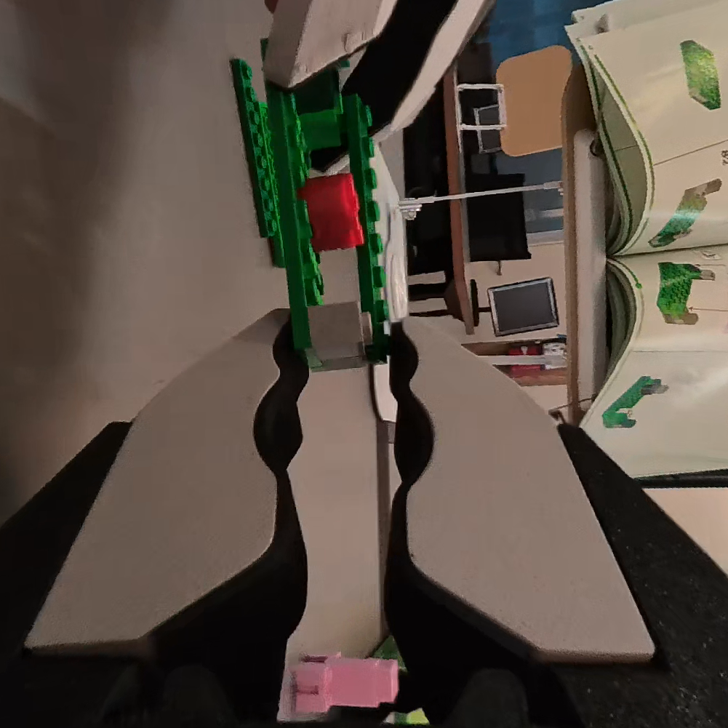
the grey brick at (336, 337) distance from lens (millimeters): 109
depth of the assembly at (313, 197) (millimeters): 121
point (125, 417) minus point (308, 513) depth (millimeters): -128
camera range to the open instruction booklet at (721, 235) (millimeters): 437
